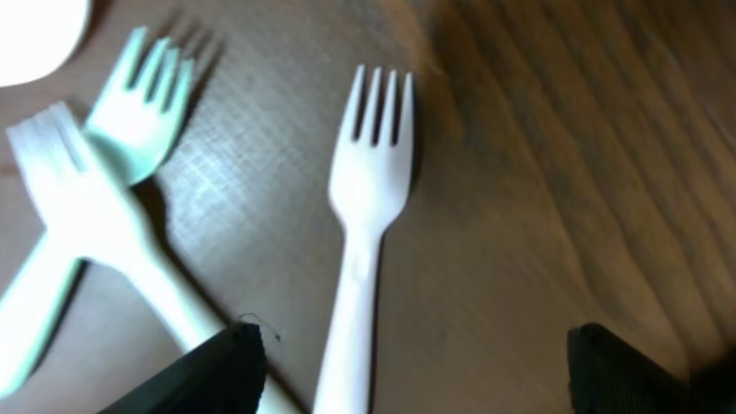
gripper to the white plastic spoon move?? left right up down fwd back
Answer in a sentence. The displacement from the fingertips to the white plastic spoon in the end-effector frame is 11.7 cm left, 5.4 cm up and 7.6 cm forward.
